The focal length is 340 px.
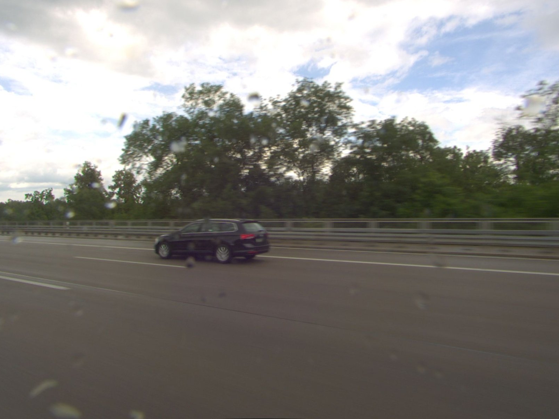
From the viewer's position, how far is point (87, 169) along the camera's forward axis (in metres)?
62.7

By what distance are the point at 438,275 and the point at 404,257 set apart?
4.06 m

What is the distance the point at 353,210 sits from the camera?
32.3 metres

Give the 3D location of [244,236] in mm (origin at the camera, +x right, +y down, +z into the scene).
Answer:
(-1157, 856, 11165)

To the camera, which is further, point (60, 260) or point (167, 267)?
point (60, 260)

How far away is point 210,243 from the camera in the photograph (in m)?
11.6

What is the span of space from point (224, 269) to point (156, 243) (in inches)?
431

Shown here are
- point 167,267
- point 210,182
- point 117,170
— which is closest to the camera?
point 167,267

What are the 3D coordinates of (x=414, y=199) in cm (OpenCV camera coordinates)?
(1134, -81, 2951)

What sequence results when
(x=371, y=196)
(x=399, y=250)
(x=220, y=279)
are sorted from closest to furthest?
1. (x=220, y=279)
2. (x=399, y=250)
3. (x=371, y=196)

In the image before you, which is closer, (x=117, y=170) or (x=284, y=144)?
(x=284, y=144)

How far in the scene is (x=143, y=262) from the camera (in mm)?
11246

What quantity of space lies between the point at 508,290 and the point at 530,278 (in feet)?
6.96

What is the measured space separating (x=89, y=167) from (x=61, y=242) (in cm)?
4952

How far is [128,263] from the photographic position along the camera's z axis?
10953mm

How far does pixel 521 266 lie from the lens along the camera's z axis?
35.9 ft

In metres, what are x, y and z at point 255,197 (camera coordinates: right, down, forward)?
(-1.80, -0.86, 25.62)

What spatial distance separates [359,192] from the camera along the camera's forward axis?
33142 mm

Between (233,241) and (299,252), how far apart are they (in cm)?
458

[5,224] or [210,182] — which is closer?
[210,182]

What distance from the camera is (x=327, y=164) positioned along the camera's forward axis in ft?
141

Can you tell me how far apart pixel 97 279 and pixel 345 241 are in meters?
12.3

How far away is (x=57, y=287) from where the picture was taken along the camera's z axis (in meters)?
7.15
